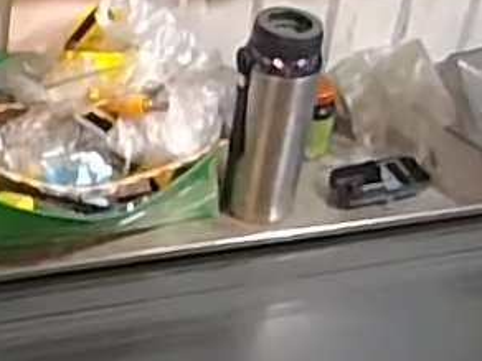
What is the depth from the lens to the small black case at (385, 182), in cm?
104.1
